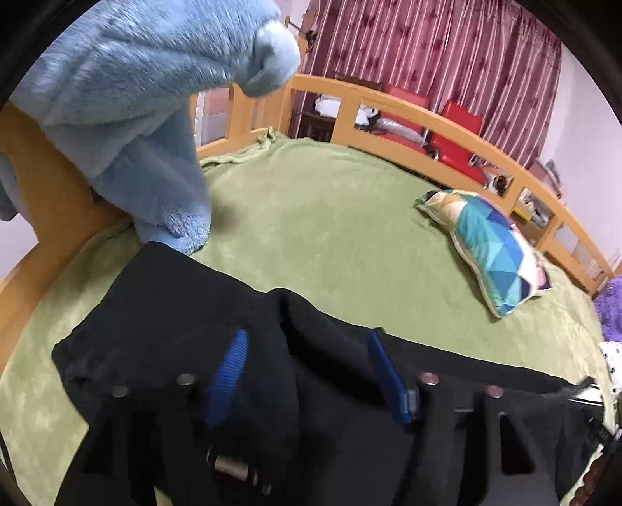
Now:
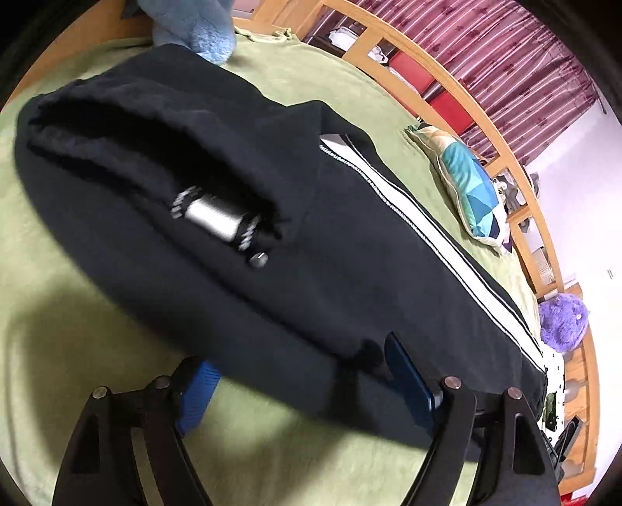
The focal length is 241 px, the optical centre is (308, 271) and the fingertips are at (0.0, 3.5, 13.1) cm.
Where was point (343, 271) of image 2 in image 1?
[339, 465]
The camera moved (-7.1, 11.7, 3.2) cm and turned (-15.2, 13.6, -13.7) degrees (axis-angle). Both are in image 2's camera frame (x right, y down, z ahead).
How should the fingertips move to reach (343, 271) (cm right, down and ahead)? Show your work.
Match in image 1: (339, 465)
Lens distortion: too large to triangulate
Depth by eye ≈ 15.0 cm
Right of the camera = (x − centre x) × depth / focal length = (343 − 308) × 15.0 / 241 = 2.2 cm
Down from the camera = (y − centre y) × depth / focal length = (271 − 271) × 15.0 / 241 = 0.0 cm
Offset = (right, down, depth) − fingertips = (2.2, 0.0, 15.0) − (0.0, 3.5, 13.1) = (2.2, -3.5, 1.9) cm
Between the fingers? no
